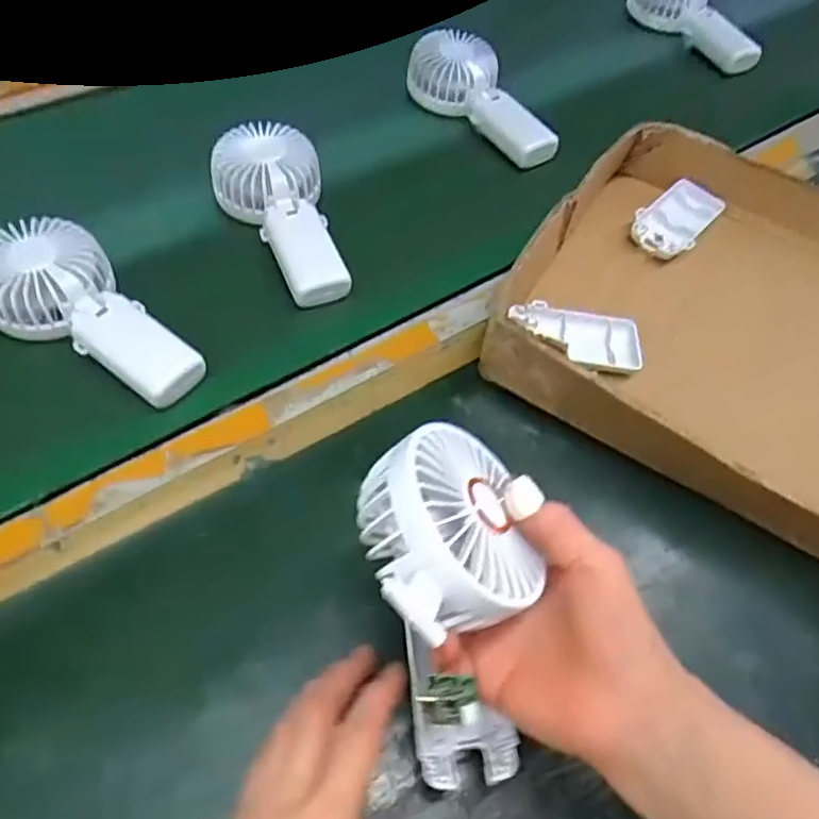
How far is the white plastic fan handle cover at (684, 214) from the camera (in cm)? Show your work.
Edge pixels: (701, 186), (646, 252)
Physical size ≈ 7.0 cm
Size in pixels = √((701 - 646)² + (252 - 186)²) = 86 px
Focal length ≈ 670 px
Depth = focal length × physical size / size in pixels = 670 × 7.0 / 86 = 54.5 cm
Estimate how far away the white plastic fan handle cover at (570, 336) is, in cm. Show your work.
Edge pixels: (507, 316), (641, 344)
Physical size ≈ 9.7 cm
Size in pixels = √((641 - 507)² + (344 - 316)²) = 137 px
Depth = focal length × physical size / size in pixels = 670 × 9.7 / 137 = 47.4 cm
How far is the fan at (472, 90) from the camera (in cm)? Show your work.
Edge pixels: (412, 49), (558, 140)
Physical size ≈ 16.5 cm
Size in pixels = √((558 - 412)² + (140 - 49)²) = 172 px
Depth = focal length × physical size / size in pixels = 670 × 16.5 / 172 = 64.3 cm
